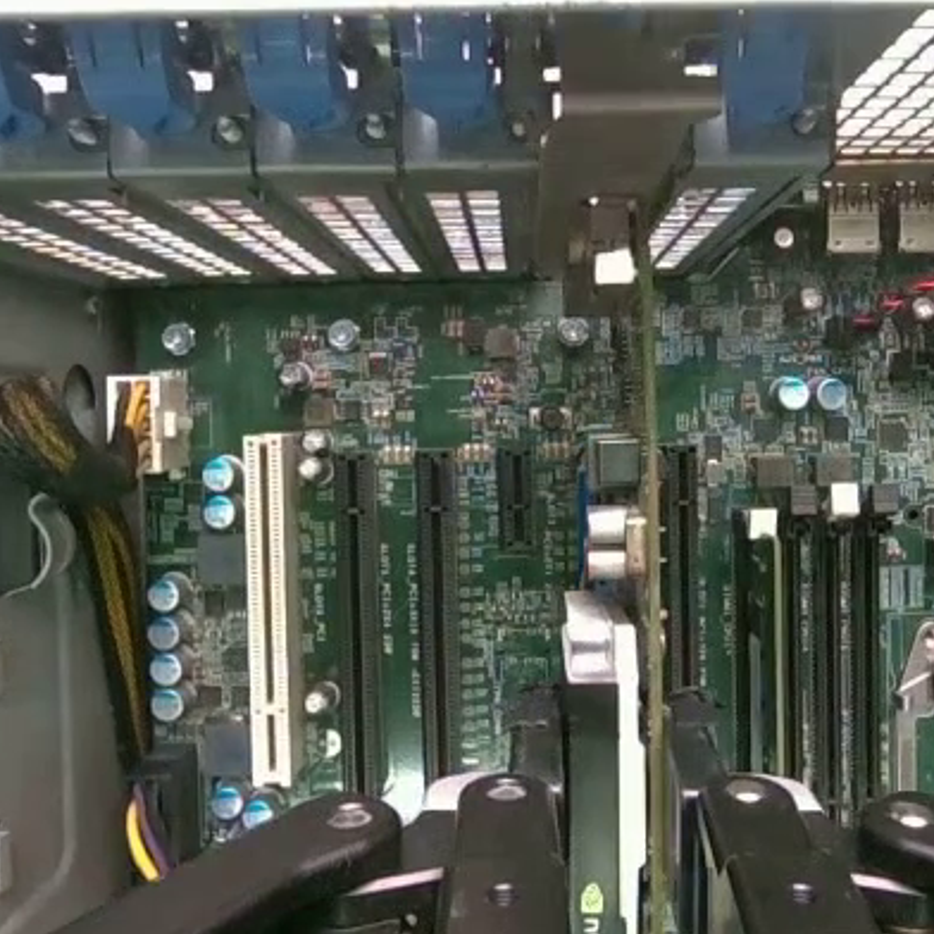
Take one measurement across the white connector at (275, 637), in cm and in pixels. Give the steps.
True size ≈ 8.5 cm
Opposite edges: (270, 434), (279, 784)
Size in pixels = √((279 − 270)² + (784 − 434)²) = 350 px
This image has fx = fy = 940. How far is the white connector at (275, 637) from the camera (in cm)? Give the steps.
Depth = focal length × true size ÷ size in pixels = 940 × 8.5 ÷ 350 = 22.8 cm
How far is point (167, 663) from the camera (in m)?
0.230
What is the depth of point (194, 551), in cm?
23.7
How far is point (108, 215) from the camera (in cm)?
15.5
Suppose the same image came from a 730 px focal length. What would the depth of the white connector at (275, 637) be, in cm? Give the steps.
Depth = focal length × true size ÷ size in pixels = 730 × 8.5 ÷ 350 = 17.7 cm
